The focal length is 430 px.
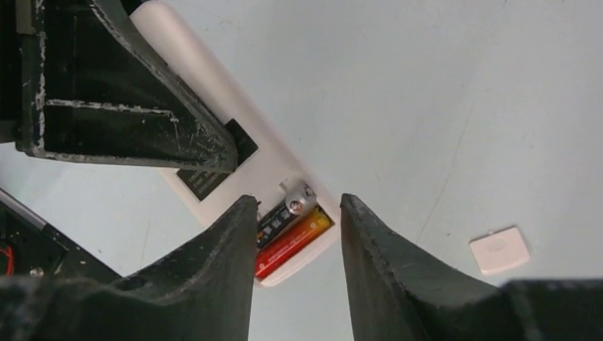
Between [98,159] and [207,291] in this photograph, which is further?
[98,159]

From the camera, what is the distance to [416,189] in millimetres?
440

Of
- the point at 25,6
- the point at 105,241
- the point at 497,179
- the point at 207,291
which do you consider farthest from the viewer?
the point at 105,241

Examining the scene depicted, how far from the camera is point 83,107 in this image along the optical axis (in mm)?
176

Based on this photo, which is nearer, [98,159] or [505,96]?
[98,159]

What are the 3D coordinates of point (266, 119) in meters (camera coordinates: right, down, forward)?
(-0.015, -0.022, 0.183)

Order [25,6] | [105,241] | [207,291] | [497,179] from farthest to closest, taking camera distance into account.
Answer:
[105,241] → [497,179] → [25,6] → [207,291]

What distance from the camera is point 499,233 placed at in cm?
42.4

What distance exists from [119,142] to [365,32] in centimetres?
34.1

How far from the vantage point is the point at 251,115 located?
0.180 metres

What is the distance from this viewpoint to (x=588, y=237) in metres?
0.412

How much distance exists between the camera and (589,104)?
1.368ft

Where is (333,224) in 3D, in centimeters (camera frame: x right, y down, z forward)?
(1.4, 2.3, 18.6)

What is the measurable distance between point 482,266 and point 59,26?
1.333 feet

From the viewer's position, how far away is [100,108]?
171 mm

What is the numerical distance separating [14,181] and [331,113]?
39.0cm

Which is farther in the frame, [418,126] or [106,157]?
[418,126]

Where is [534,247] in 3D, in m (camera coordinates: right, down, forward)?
(0.228, 0.075, 0.420)

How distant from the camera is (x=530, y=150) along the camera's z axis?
42.4 cm

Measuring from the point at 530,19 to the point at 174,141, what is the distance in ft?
1.339

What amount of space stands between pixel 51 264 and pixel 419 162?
1.405 ft

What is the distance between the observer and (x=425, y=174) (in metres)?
0.439

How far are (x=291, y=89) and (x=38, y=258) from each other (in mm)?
351
